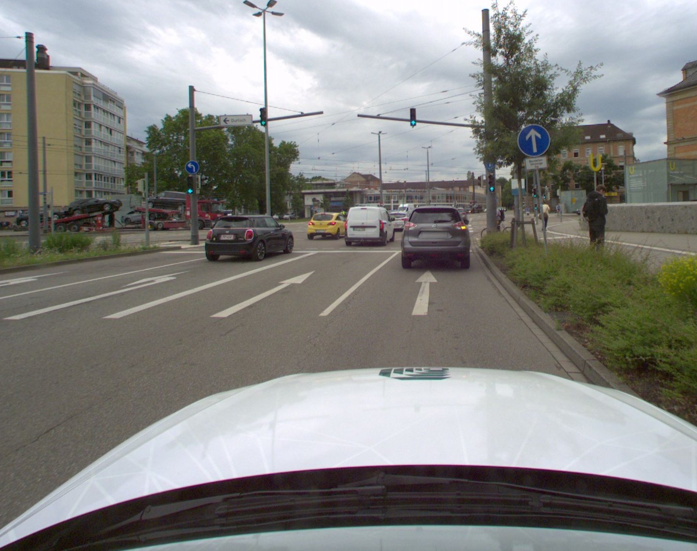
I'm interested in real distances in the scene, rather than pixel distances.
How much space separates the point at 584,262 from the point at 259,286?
618cm

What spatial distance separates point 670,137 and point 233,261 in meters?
37.7

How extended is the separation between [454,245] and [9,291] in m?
9.10

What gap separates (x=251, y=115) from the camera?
19537 mm

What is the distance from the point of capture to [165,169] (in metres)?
72.8

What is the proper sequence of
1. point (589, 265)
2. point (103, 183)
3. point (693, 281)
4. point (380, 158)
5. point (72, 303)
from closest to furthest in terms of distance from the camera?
point (693, 281), point (589, 265), point (72, 303), point (380, 158), point (103, 183)

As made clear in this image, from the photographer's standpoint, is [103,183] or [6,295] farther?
[103,183]

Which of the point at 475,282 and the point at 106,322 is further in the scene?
the point at 475,282

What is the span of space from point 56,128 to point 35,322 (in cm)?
7361

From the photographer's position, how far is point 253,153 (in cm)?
7997

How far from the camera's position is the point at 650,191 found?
2606 centimetres

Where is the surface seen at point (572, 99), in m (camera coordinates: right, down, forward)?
(5.46, -4.17, 9.27)

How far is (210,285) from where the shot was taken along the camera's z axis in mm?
9364

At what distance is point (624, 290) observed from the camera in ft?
14.9

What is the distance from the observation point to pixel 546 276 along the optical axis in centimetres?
661

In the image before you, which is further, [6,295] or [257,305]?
[6,295]

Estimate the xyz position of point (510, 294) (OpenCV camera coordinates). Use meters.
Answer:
(2.93, 0.35, 7.45)

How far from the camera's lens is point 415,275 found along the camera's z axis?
1012cm

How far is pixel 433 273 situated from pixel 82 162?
252ft

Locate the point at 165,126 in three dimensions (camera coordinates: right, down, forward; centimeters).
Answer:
(-2986, -2452, 7285)

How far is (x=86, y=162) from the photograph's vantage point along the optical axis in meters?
71.4

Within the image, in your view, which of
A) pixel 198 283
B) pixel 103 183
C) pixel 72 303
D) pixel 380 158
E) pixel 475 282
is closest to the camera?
pixel 72 303

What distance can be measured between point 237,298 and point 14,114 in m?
76.8
